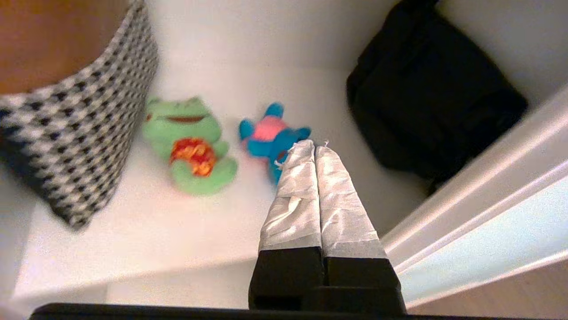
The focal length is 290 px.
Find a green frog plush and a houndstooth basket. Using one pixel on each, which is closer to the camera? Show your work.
Green frog plush: at (191, 144), depth: about 47.1 cm
Houndstooth basket: at (75, 133), depth: about 31.3 cm
Compare the depths: 31.3 < 47.1
Closer: houndstooth basket
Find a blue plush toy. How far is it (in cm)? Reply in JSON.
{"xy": [271, 138], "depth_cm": 52.0}
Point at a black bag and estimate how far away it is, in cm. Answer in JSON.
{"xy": [426, 94], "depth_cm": 59.0}
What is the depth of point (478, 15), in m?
0.558
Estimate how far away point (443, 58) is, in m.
0.576
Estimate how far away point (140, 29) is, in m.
0.490
